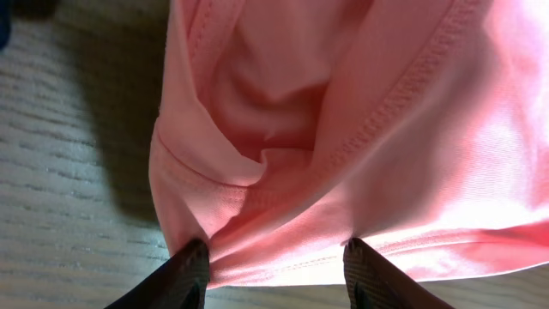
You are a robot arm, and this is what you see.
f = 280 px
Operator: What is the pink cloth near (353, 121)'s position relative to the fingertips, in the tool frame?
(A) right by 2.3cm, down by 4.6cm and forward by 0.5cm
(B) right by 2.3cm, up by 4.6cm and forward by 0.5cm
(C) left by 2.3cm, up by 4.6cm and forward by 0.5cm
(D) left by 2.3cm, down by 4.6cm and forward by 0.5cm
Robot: (B)
